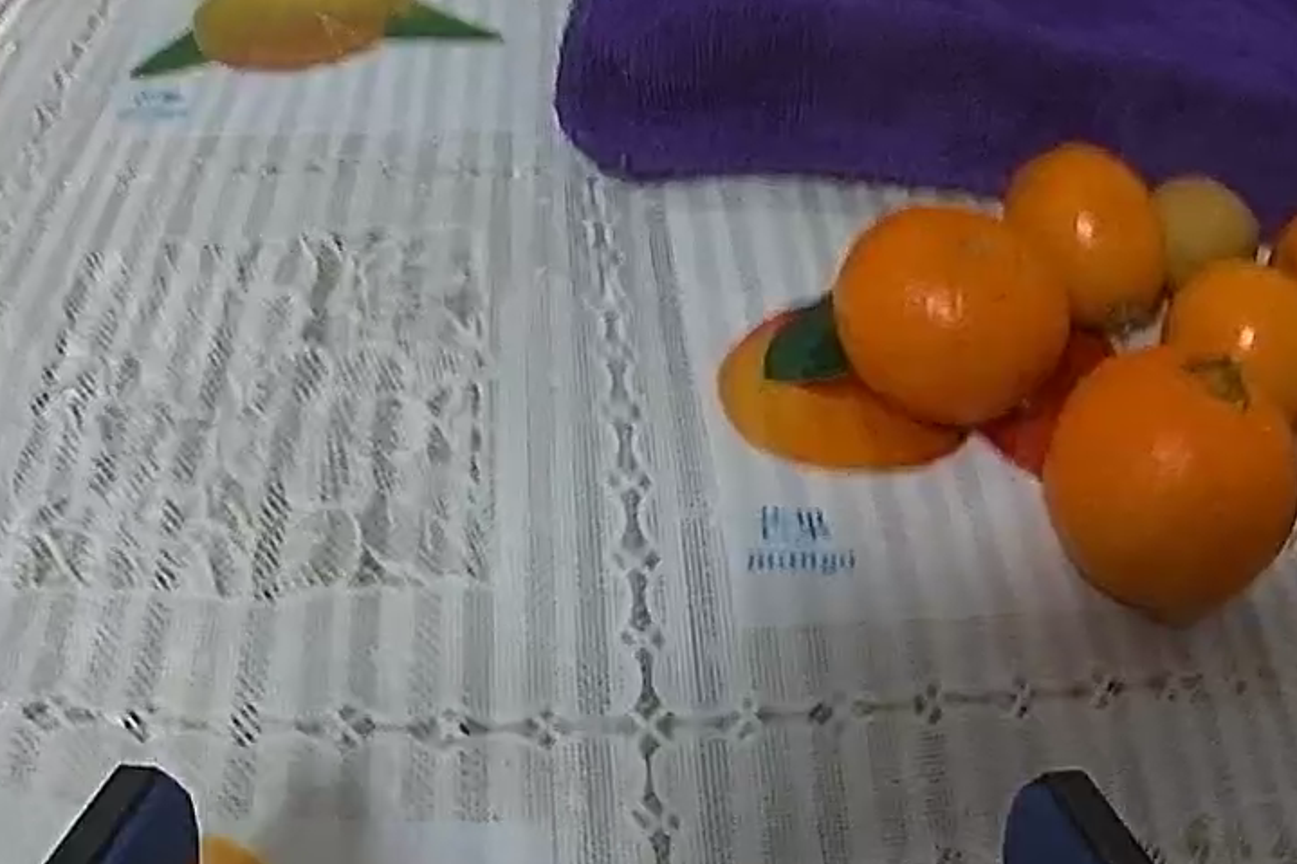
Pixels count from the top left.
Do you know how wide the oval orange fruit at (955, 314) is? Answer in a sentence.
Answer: The oval orange fruit at (955, 314) measures 3.8 cm across.
